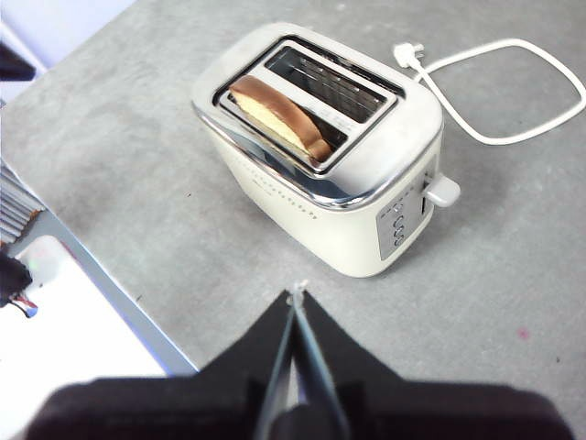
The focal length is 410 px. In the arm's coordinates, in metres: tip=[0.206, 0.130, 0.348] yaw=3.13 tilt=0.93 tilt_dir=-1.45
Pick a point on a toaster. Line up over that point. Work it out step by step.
Toaster: at (357, 206)
Where the gripper would land: (358, 418)
Error right in the image: about 0.018 m
Error up in the image: about 0.137 m
Image right, in the arm's axes = (cos(yaw), sin(yaw)) = (cos(3.13), sin(3.13)) = (-1.000, 0.012)
Image up, in the arm's axes = (-sin(yaw), cos(yaw)) = (-0.012, -1.000)
Move = error right * image right + error up * image up = 0.018 * (-1.000, 0.012) + 0.137 * (-0.012, -1.000) = (-0.020, -0.137) m
Goal = tip + move = (0.206, 0.130) + (-0.020, -0.137) = (0.186, -0.007) m
Distance to move = sqrt((-0.020)^2 + (-0.137)^2) = 0.138 m
Lined up already (within 0.02 m)? 0.138 >= 0.02, so no
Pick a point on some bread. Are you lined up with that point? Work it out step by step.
Bread: at (257, 98)
Where the gripper would land: (358, 418)
Error right in the image: about -0.056 m
Error up in the image: about 0.218 m
Image right, in the arm's axes = (cos(yaw), sin(yaw)) = (cos(3.13), sin(3.13)) = (-1.000, 0.012)
Image up, in the arm's axes = (-sin(yaw), cos(yaw)) = (-0.012, -1.000)
Move = error right * image right + error up * image up = -0.056 * (-1.000, 0.012) + 0.218 * (-0.012, -1.000) = (0.053, -0.219) m
Goal = tip + move = (0.206, 0.130) + (0.053, -0.219) = (0.259, -0.089) m
Distance to move = sqrt(0.053^2 + (-0.219)^2) = 0.225 m
Lined up (within 0.02 m)? 0.225 >= 0.02, so no
